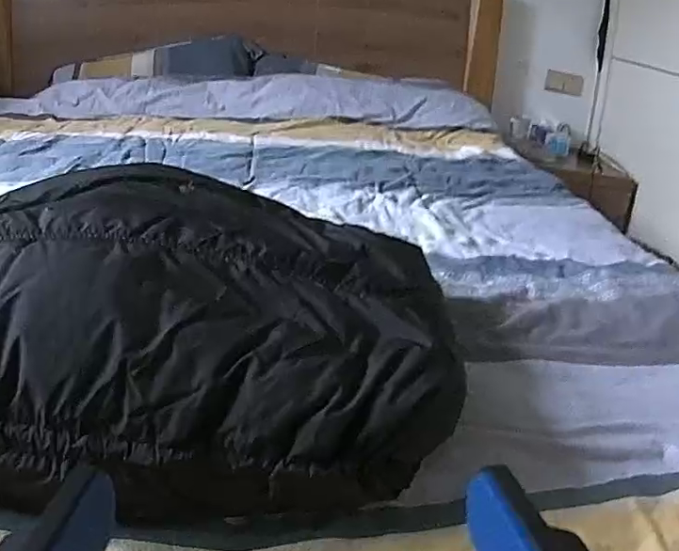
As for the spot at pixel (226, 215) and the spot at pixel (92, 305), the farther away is the spot at pixel (226, 215).
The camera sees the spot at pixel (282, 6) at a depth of 71 inches.
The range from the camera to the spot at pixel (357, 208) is 37 inches.
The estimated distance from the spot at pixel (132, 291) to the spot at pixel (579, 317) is 21 inches.
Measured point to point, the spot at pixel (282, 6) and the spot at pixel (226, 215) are 62 inches apart.
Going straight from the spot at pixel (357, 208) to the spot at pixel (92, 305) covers 25 inches.
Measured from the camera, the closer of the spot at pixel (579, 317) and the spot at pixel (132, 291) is the spot at pixel (132, 291).
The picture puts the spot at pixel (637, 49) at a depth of 72 inches.
